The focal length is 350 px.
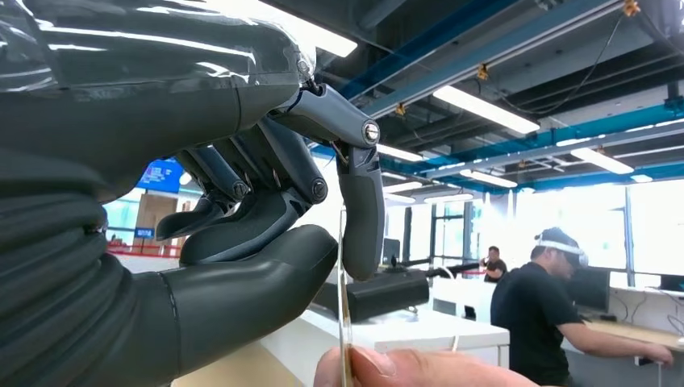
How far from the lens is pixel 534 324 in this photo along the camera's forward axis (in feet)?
4.690
